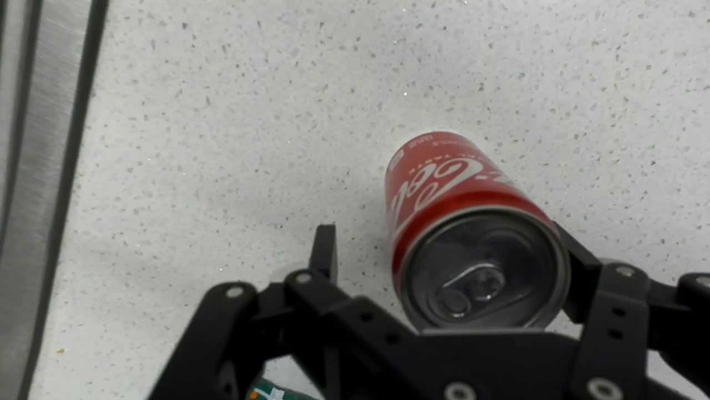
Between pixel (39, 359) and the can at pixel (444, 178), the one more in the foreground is the can at pixel (444, 178).
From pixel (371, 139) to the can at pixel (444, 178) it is 3 inches.
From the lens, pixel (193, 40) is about 8 inches away.
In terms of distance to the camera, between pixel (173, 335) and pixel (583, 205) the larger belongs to pixel (173, 335).
